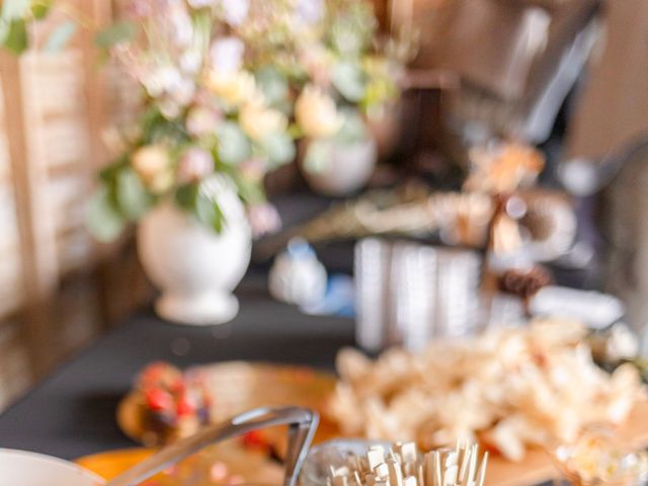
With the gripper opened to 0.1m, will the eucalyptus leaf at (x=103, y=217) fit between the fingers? yep
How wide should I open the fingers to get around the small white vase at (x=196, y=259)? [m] That'd be about 0.14m.
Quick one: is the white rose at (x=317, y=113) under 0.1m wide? yep
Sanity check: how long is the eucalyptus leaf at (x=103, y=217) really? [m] I make the eucalyptus leaf at (x=103, y=217) about 0.06m.
